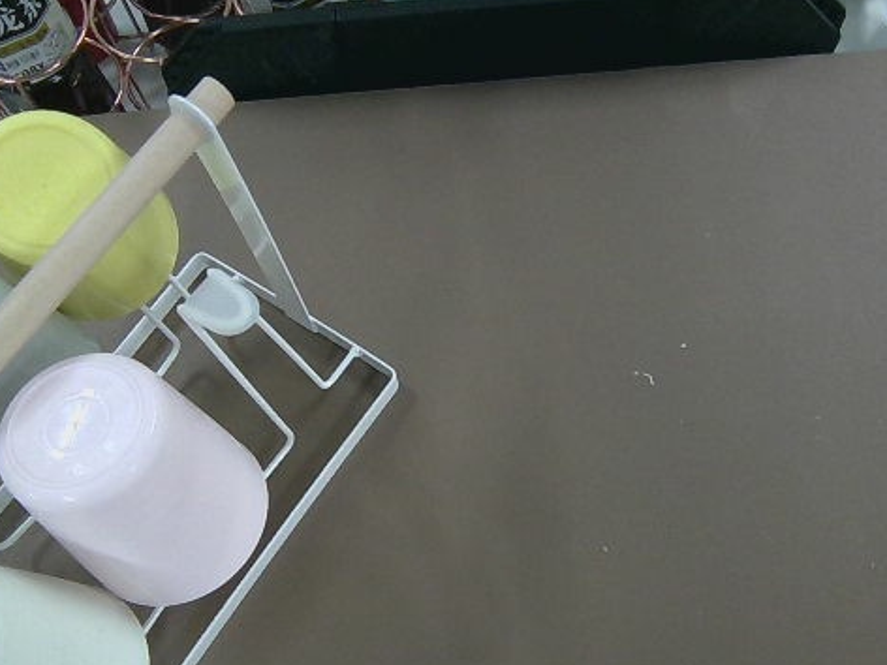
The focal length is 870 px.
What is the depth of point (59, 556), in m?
0.422
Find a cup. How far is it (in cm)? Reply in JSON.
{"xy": [119, 464], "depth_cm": 27.1}
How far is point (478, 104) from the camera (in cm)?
50.4
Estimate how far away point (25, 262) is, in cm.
31.0
